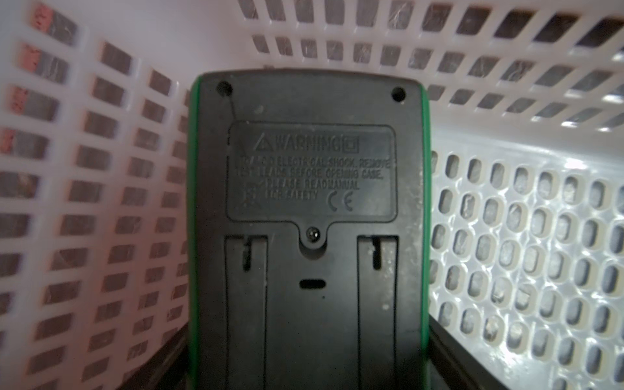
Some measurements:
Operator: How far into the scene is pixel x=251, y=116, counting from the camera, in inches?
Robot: Depth: 3 in.
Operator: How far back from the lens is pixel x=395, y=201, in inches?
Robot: 3 in or so.
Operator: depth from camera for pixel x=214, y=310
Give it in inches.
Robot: 3 in, roughly.
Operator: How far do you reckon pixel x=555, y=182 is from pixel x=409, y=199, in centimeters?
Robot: About 10 cm apart.
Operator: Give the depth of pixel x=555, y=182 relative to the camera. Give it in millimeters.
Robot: Approximately 115 mm.
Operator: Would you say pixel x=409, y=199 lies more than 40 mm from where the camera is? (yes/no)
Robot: Yes.
